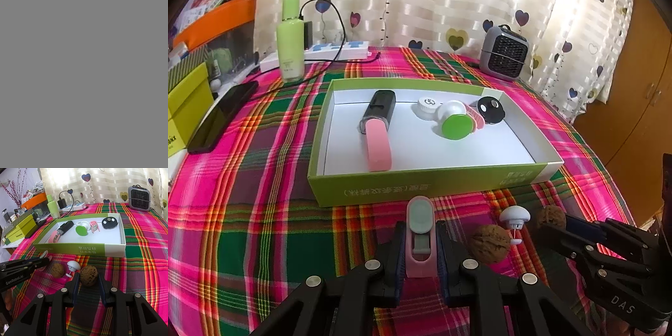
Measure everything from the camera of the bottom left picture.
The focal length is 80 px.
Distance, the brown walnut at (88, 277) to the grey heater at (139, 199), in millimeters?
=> 406
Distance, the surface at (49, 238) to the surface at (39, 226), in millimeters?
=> 246
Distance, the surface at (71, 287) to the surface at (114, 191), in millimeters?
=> 600
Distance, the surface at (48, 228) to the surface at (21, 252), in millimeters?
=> 174
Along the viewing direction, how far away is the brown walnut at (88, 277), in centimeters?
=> 10.6
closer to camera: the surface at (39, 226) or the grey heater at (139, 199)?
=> grey heater at (139, 199)
